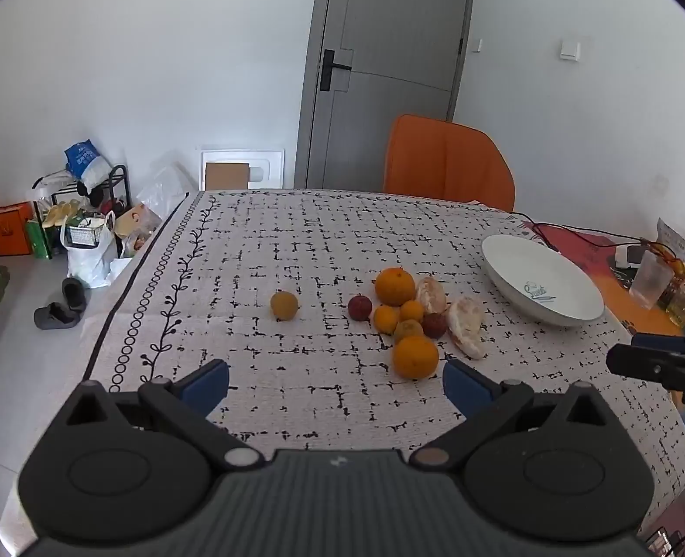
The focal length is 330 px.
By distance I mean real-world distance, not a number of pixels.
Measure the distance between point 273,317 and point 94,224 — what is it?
58.82 inches

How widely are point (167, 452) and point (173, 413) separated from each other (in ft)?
0.06

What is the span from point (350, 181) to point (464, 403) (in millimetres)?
1817

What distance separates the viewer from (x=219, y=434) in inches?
2.42

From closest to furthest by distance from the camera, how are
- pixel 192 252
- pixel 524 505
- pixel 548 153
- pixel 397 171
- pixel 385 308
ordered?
pixel 524 505
pixel 385 308
pixel 192 252
pixel 397 171
pixel 548 153

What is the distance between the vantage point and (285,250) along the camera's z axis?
400 millimetres

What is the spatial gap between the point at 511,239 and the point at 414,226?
6.31 inches

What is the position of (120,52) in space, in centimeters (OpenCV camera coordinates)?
(-118.3, -122.4, 110.2)

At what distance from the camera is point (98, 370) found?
0.21m

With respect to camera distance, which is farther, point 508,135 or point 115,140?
point 115,140

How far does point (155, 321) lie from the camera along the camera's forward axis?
267mm

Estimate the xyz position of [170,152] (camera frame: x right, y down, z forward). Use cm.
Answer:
(-94.7, -70.3, 152.0)

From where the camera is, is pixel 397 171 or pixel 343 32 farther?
pixel 343 32

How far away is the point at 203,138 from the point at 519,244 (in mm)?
1644

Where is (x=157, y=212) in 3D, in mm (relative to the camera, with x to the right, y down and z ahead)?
(-946, -344, 1449)

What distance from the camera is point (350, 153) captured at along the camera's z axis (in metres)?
1.73

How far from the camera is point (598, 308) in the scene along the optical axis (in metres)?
0.34

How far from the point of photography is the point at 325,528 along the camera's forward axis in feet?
0.12

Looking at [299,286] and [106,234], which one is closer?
[299,286]

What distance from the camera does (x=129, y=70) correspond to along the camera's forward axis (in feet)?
3.90

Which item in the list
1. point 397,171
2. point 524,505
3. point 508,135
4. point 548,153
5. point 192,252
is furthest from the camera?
point 508,135

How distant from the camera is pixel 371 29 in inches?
52.37

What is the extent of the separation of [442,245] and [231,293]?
1.022 ft
